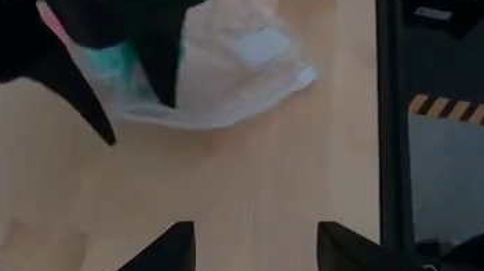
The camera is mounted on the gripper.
Q: I want to know the distance between the gripper fingertips and the black frame rail at (x=393, y=79).
Options: 15 cm | 25 cm
A: 25 cm
